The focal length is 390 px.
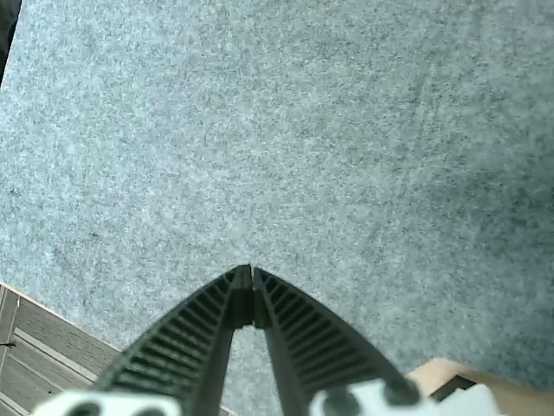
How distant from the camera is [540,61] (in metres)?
0.21

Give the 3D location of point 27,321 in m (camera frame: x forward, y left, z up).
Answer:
(1.235, 0.782, -0.354)

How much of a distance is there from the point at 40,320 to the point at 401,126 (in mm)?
1320

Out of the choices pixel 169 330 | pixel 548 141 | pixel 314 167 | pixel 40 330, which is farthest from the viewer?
pixel 40 330

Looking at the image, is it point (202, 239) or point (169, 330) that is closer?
point (169, 330)

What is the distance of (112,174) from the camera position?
0.32m

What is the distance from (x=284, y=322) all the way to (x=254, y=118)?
201 millimetres

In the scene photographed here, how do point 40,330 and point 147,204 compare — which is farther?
point 40,330

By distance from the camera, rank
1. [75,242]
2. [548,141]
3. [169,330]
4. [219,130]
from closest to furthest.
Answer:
[169,330]
[548,141]
[219,130]
[75,242]

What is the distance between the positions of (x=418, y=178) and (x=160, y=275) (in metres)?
0.20

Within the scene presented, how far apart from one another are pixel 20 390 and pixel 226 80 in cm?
139.8

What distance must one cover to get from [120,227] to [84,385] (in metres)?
1.05

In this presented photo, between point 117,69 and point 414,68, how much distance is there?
0.767 ft

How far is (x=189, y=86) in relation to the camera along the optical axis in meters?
0.30

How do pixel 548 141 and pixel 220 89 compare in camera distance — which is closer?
pixel 548 141

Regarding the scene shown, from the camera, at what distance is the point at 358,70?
252mm

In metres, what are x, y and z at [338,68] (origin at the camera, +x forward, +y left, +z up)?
(0.257, -0.042, 0.092)

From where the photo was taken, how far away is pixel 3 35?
460 millimetres

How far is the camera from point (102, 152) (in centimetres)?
32.6

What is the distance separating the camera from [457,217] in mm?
227

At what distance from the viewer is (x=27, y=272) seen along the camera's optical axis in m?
0.35

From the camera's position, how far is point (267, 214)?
271 millimetres

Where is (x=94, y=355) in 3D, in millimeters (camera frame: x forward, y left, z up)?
(1124, 517, -420)
